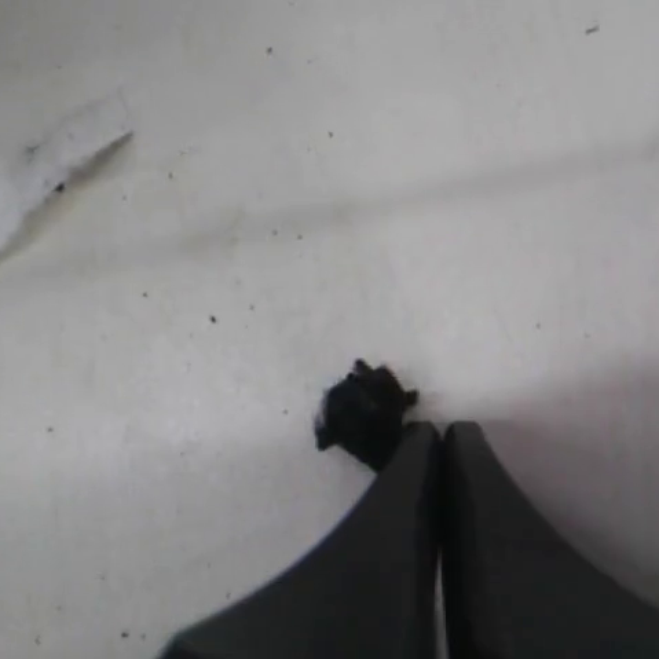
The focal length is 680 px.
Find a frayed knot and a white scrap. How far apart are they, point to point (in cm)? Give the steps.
Frayed knot: at (362, 409), depth ≈ 12.4 cm
White scrap: at (39, 165), depth ≈ 14.2 cm
Gap across the image ≈ 8.4 cm
Depth gap = 14.2 − 12.4 = 1.8 cm
Straight-line distance = √(gap across the image² + depth gap²) = √(8.4² + 1.8²) = 8.6 cm
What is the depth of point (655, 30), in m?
0.148
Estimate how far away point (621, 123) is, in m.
0.142
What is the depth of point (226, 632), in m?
0.056
